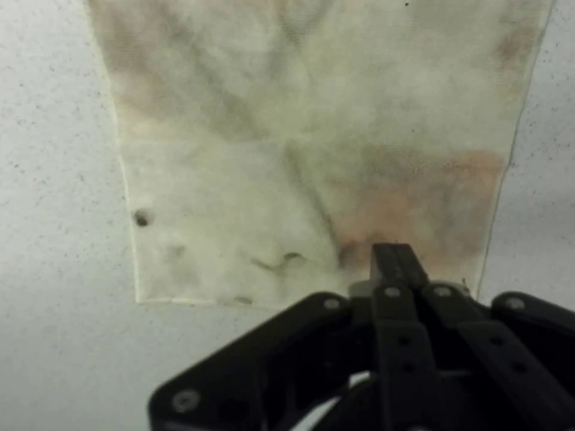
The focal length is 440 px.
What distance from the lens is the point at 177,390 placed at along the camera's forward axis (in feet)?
0.296

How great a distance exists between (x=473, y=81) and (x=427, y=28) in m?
0.047

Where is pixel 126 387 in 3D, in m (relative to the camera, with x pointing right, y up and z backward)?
(-0.160, -0.172, -0.446)

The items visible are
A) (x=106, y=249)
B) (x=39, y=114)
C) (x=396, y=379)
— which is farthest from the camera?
(x=106, y=249)

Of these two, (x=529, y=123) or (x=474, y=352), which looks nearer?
(x=474, y=352)

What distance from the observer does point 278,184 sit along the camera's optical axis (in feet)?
1.081

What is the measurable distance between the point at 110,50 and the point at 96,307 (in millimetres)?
225

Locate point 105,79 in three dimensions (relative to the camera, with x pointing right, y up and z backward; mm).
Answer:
(-124, 93, -306)

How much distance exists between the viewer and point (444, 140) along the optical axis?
306 millimetres

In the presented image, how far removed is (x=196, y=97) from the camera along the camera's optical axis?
1.006ft

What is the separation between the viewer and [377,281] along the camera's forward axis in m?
0.141

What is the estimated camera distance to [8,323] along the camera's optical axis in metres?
0.419

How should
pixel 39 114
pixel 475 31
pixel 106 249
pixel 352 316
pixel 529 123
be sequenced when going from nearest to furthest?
pixel 352 316 < pixel 475 31 < pixel 529 123 < pixel 39 114 < pixel 106 249

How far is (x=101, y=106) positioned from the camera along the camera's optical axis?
12.41 inches

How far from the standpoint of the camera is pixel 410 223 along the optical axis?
34.0 centimetres

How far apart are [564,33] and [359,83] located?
131 millimetres

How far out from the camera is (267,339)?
0.345ft

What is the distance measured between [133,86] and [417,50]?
0.192 meters

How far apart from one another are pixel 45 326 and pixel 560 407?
1.453 feet

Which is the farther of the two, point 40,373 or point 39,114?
point 40,373

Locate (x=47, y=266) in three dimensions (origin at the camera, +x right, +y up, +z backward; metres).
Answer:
(-0.204, -0.043, -0.385)

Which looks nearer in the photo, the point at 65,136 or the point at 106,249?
the point at 65,136

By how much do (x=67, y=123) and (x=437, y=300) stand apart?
29.8cm
